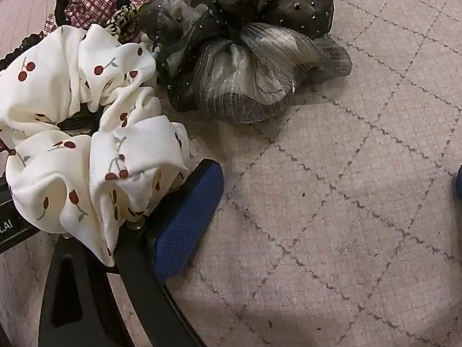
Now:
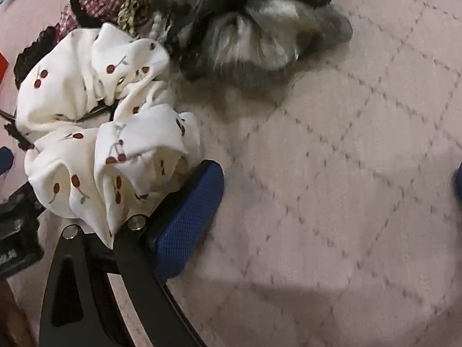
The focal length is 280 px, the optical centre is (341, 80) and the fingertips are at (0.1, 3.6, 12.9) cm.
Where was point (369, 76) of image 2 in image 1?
[367, 112]
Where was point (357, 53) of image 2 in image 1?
[355, 87]
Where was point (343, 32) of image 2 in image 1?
[341, 64]
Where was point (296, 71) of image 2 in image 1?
[292, 105]
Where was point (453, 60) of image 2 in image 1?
[453, 95]
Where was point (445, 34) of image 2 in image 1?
[444, 68]
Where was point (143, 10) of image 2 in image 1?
[131, 26]
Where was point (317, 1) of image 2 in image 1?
[316, 31]
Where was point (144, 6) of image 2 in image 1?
[132, 22]
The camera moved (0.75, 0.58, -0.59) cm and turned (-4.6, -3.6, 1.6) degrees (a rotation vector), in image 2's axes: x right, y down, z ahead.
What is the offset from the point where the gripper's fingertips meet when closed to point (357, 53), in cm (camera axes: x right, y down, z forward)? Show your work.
In image 1: (355, 87)
Lens distortion: small
Corrected for the turn = (355, 87) rotated by (4.6, 3.6, -1.6) degrees = (373, 64)
Shift in x = 373 - 357 = 16 px
Pixels from centre = 373 - 341 = 32 px
Depth = (focal length · move right - pixels from centre · move ahead) / shift = (280 · 0.75 - 32 · (-0.59)) / 16 = (210 - (-18.88)) / 16 = 228.88 / 16 = 14.3 cm
Right of the camera = (x - centre x) · depth / focal length = (357 - 341) · 14.3 / 280 = 0.8 cm
Down from the camera = (y - centre y) · depth / focal length = (53 - 80) · 14.3 / 280 = -1.4 cm
Offset = (right, down, depth) - fingertips = (0.8, -1.4, 14.3) - (0.1, 3.6, 12.9) = (0.7, -5.0, 1.4) cm
Between the fingers? no
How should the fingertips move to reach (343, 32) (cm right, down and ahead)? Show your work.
In image 1: (341, 64)
Lens distortion: small
Corrected for the turn = (341, 64) rotated by (4.6, 3.6, -1.6) degrees = (358, 41)
Shift in x = 358 - 343 = 15 px
Pixels from centre = 358 - 341 = 17 px
Depth = (focal length · move right - pixels from centre · move ahead) / shift = (280 · 0.75 - 17 · (-0.59)) / 15 = (210 - (-10.03)) / 15 = 220.03 / 15 = 14.7 cm
Right of the camera = (x - centre x) · depth / focal length = (343 - 341) · 14.7 / 280 = 0.1 cm
Down from the camera = (y - centre y) · depth / focal length = (32 - 80) · 14.7 / 280 = -2.5 cm
Offset = (right, down, depth) - fingertips = (0.1, -2.5, 14.7) - (0.1, 3.6, 12.9) = (0.0, -6.1, 1.8) cm
Between the fingers? no
